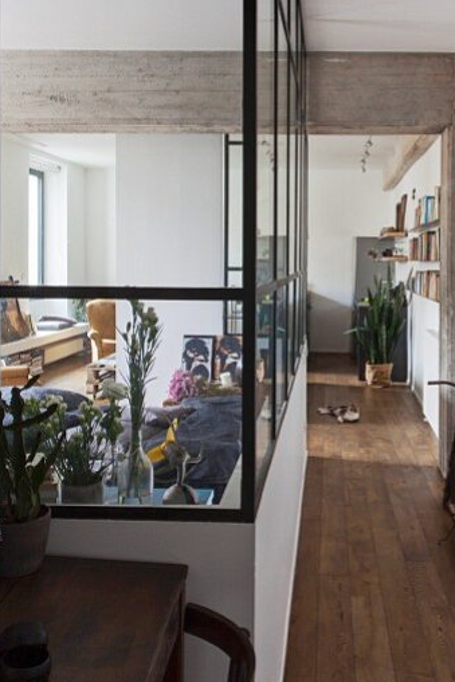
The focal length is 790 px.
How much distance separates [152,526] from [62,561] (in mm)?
194

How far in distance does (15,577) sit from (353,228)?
917 cm

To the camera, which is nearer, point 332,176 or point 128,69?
point 128,69

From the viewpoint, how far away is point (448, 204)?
15.9 feet

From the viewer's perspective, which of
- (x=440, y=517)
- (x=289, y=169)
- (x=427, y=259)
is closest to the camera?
(x=289, y=169)

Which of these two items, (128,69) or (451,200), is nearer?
(128,69)

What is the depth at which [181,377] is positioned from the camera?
5.77 feet

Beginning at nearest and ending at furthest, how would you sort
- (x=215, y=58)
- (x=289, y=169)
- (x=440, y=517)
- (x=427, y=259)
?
(x=215, y=58)
(x=289, y=169)
(x=440, y=517)
(x=427, y=259)

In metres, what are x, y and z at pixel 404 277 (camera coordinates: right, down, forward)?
(2.04, -0.74, 8.86)

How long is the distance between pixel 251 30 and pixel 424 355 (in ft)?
18.9

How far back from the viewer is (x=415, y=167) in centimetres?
745

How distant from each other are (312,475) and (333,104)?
2.38m

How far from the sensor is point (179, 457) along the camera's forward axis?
1.79 meters

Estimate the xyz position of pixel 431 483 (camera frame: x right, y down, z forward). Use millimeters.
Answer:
(1283, 885, 4920)

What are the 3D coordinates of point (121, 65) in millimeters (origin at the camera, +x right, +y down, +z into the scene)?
(-227, -601, 1707)

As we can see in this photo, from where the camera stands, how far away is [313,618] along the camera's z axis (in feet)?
10.4

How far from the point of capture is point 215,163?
1736mm

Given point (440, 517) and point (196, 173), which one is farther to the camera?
point (440, 517)

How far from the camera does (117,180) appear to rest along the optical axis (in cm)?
172

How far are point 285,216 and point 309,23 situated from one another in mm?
1923

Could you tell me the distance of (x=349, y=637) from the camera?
9.89 feet

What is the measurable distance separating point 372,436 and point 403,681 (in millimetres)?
3590

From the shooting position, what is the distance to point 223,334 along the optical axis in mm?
1747
